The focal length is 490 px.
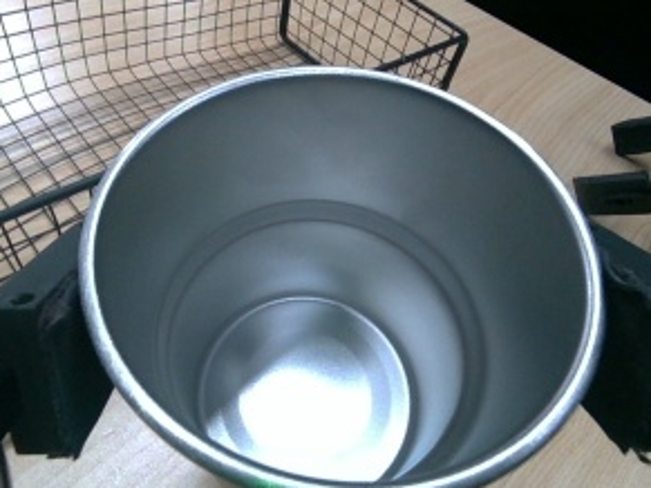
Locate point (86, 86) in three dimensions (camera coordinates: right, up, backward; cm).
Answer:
(-15.2, 10.0, -30.0)

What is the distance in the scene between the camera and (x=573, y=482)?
20.4 cm

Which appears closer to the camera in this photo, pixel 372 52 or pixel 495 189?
pixel 495 189

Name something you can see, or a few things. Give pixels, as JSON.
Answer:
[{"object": "steel cup", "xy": [332, 312]}]

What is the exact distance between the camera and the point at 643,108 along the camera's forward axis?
412 millimetres

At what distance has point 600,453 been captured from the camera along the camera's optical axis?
21.4 cm

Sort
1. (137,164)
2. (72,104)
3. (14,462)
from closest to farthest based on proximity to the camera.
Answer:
1. (137,164)
2. (14,462)
3. (72,104)

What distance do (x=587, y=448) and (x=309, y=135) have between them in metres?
0.197

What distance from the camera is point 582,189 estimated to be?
0.301 metres

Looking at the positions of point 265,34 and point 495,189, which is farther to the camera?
point 265,34

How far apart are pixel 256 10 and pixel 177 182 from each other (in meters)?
0.358

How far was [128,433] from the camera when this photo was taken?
0.183 meters

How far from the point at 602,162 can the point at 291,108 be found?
33.3 cm

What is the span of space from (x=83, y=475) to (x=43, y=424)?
12.8 centimetres

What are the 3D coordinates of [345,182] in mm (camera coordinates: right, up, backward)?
(4, 13, -107)

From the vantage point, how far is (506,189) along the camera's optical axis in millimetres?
89

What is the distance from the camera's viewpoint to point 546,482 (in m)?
0.202

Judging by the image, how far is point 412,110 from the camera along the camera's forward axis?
0.093 m
